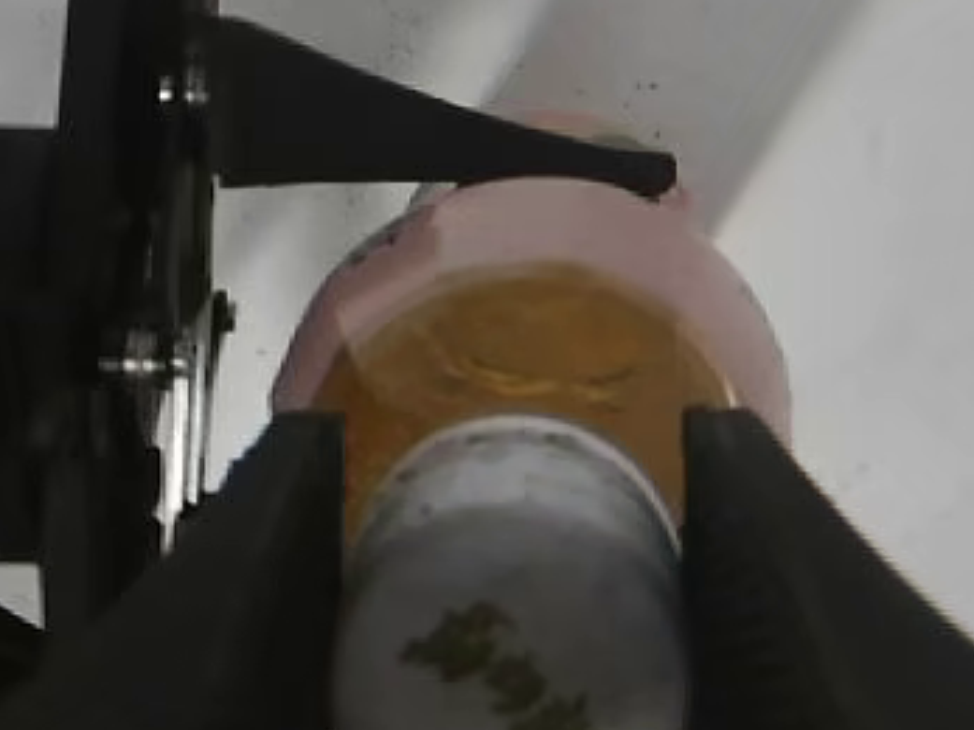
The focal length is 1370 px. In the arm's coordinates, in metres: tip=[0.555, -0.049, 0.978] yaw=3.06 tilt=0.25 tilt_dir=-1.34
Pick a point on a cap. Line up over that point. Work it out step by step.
Cap: pixel (506, 638)
Spot straight below the gripper: (519, 514)
Error right in the picture ≈ 0.000 m
Error up in the picture ≈ -0.004 m
Picture right, in the arm's axes = (cos(yaw), sin(yaw)) = (cos(3.06), sin(3.06)) = (-0.997, 0.082)
Picture up, in the arm's axes = (-sin(yaw), cos(yaw)) = (-0.082, -0.997)
Move = error right · picture right + error up · picture up = 0.000 · (-0.997, 0.082) + (-0.004) · (-0.082, -0.997) = (0.000, 0.004) m
Goal = tip + move = (0.555, -0.049) + (0.000, 0.004) = (0.555, -0.045) m
Length of the move = √(0.000² + 0.004²) = 0.004 m
Lined up before the move (within 0.02 m)? 0.004 < 0.02, so yes
